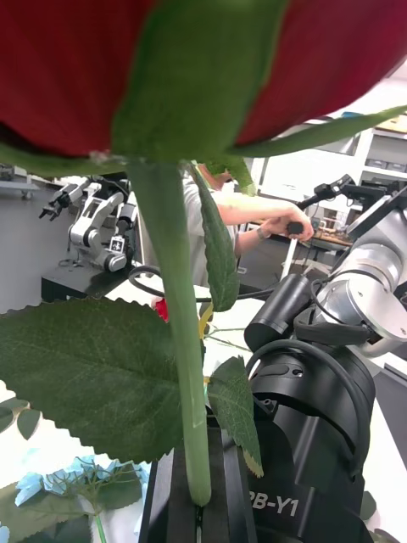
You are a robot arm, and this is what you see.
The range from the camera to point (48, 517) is 15in.
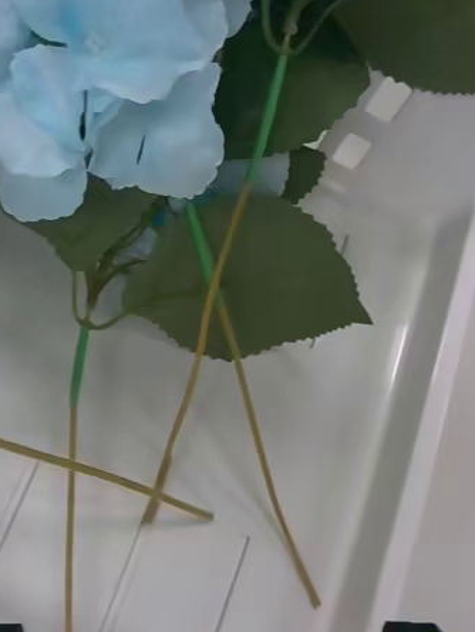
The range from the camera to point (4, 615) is 9in.
